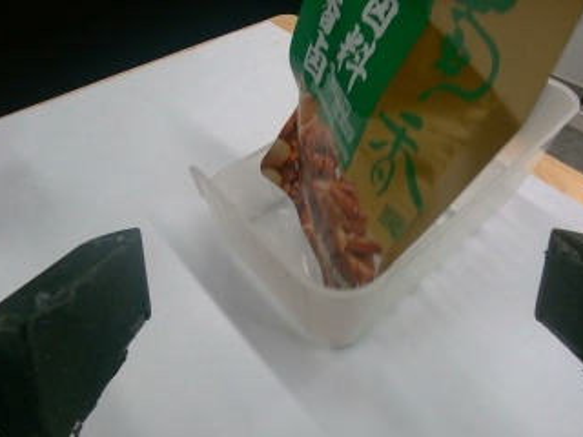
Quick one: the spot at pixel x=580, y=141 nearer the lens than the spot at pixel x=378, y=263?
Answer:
nope
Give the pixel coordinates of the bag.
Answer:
x=387, y=117
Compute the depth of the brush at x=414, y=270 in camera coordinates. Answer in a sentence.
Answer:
I don't see a brush.
